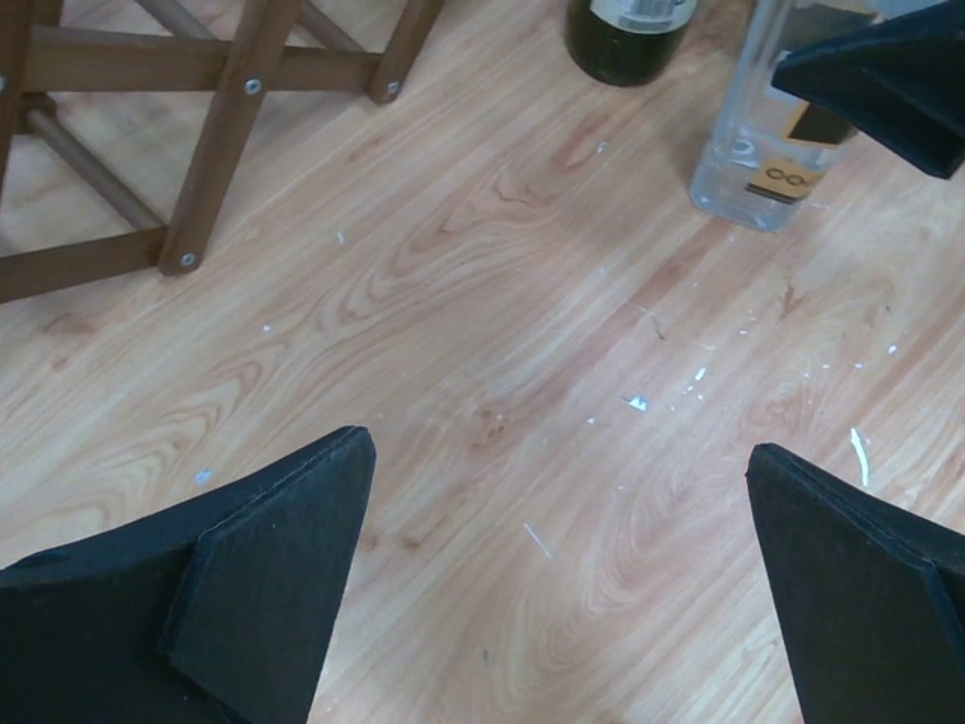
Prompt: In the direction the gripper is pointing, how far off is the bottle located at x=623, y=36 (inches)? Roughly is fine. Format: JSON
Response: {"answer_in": 12}

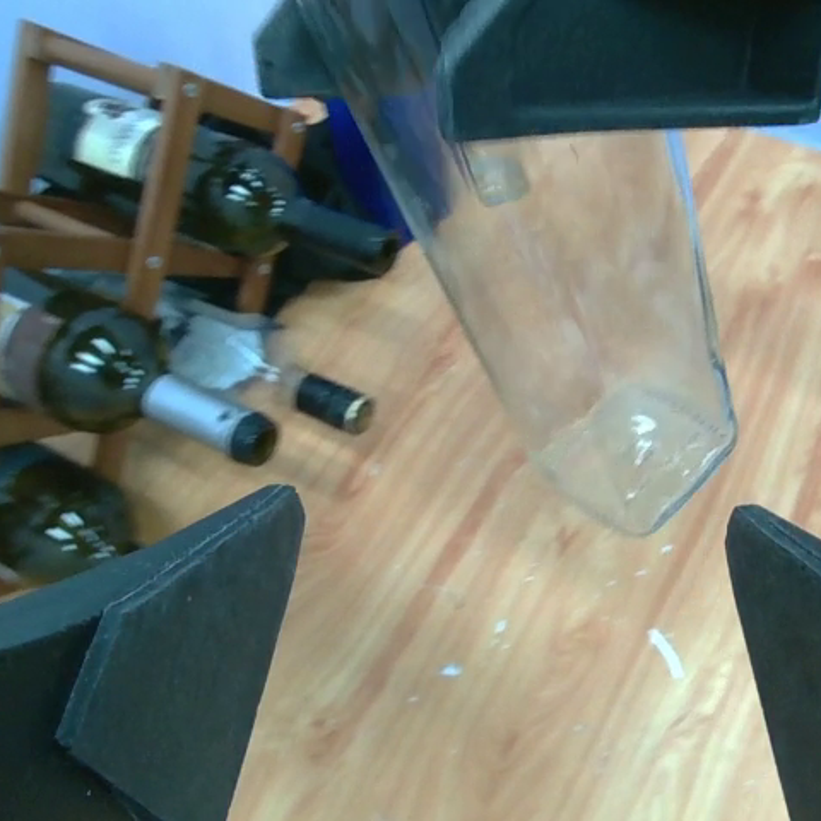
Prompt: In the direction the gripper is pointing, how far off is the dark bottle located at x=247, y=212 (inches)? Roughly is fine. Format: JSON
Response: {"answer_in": 12}

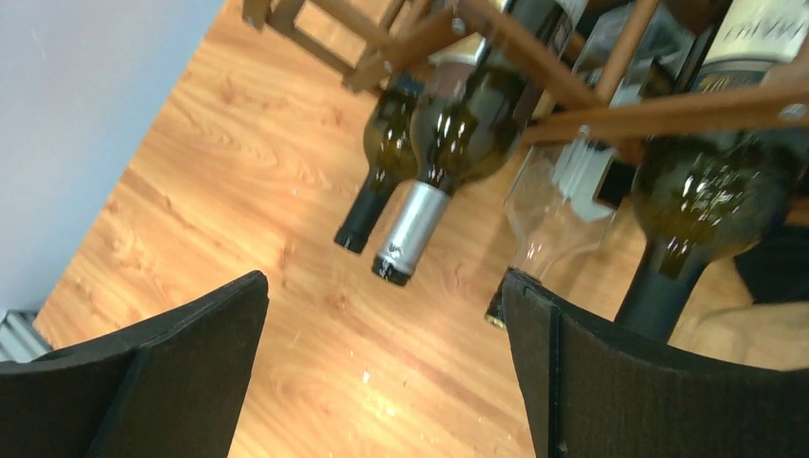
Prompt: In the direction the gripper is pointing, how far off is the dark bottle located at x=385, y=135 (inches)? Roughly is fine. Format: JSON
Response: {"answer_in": 9}

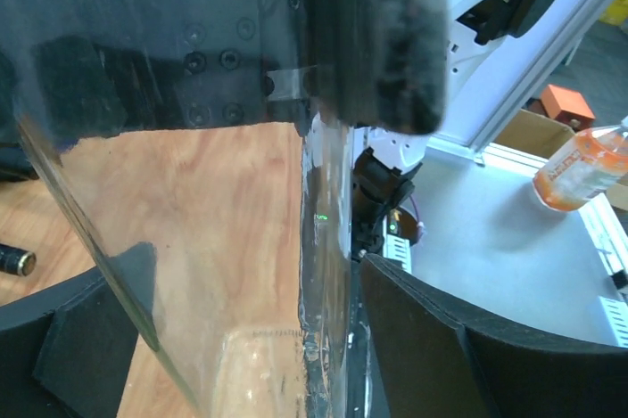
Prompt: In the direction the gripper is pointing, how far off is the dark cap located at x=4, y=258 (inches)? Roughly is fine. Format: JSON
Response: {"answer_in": 5}

